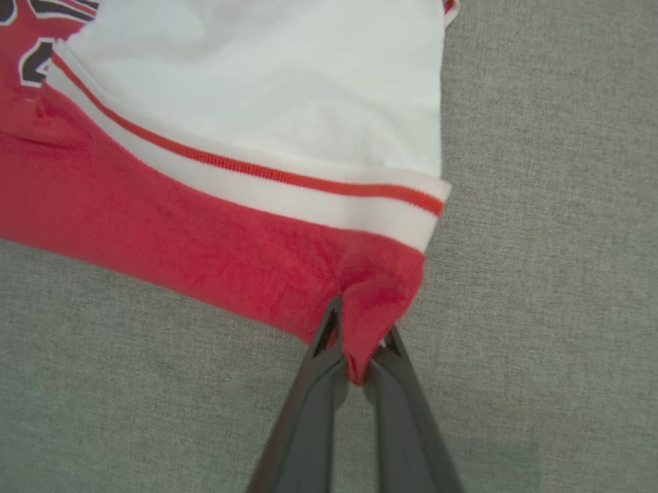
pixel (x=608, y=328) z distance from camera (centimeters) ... 12.7
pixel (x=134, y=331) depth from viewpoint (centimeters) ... 13.4
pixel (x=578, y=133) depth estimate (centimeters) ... 14.3
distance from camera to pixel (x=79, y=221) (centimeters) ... 13.9
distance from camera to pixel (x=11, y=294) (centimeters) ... 13.8
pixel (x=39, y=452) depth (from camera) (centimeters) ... 12.7
